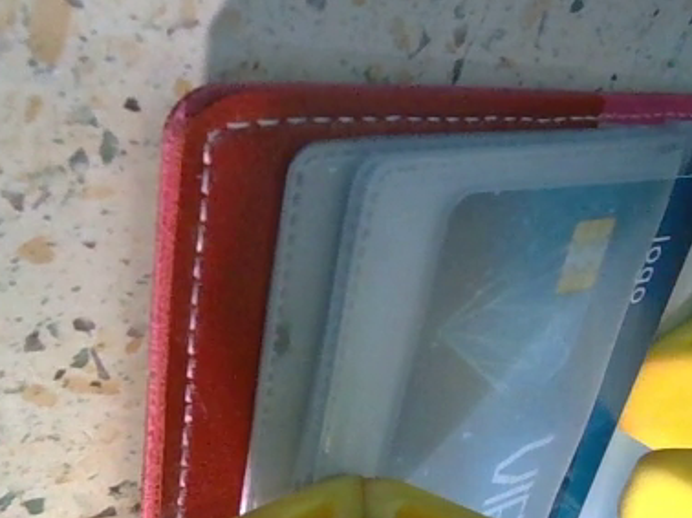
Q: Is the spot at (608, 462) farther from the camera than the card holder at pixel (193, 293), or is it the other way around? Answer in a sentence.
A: The spot at (608, 462) is more distant.
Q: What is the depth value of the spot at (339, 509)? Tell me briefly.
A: 7.9 cm or so.
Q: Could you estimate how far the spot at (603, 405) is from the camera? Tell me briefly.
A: 12.5 cm from the camera.
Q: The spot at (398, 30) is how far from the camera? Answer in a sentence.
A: It's about 7.5 cm away.
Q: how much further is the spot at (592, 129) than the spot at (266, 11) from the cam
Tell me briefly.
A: Something like 2.9 cm.
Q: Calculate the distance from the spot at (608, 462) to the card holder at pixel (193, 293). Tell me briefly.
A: Estimated: 10.0 cm.
